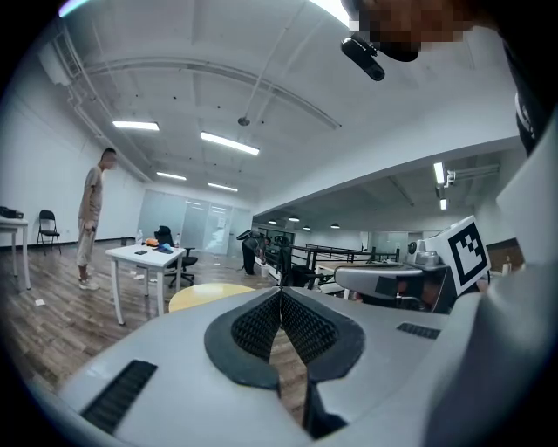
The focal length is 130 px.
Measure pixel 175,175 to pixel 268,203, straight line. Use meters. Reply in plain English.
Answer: Straight line: 3.93 meters.
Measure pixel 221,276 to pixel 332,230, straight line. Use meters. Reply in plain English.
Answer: Straight line: 6.06 meters.
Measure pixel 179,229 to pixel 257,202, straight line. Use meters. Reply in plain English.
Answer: Straight line: 3.90 meters.
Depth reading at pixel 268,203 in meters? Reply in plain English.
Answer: About 5.01 meters.
